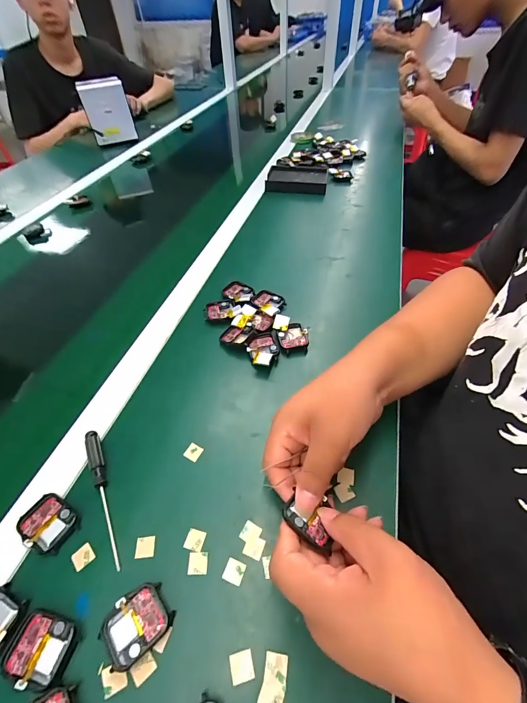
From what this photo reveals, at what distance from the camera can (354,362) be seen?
0.928ft

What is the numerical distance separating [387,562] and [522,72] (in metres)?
0.977

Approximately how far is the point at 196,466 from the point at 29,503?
5.99 inches

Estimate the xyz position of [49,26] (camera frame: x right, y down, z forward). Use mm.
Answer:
(-742, -1125, 1096)

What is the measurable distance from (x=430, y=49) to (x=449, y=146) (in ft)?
5.224

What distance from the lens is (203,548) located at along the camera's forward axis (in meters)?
0.271

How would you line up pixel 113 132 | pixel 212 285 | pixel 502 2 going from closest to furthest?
pixel 212 285
pixel 502 2
pixel 113 132

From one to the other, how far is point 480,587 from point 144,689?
0.838 ft

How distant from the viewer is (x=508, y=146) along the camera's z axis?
76.9 cm

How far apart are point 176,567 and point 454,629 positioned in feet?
0.650

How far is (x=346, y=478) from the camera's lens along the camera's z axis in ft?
1.000

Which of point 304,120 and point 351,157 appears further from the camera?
point 304,120

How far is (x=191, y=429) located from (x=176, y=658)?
17.8 cm

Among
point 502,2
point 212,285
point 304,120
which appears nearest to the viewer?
point 212,285

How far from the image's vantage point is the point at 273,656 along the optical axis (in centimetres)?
22.7

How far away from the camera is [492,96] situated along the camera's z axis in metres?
0.699

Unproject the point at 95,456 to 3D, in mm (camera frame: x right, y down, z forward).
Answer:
(-165, 103, 312)

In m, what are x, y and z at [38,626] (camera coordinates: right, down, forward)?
(-0.166, 0.202, 0.235)

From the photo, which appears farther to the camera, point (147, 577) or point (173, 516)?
point (173, 516)

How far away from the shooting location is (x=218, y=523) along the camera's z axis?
0.929ft

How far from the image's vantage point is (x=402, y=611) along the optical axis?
0.599ft

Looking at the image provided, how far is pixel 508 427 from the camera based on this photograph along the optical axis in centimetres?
23.4

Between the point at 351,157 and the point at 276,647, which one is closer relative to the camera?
the point at 276,647
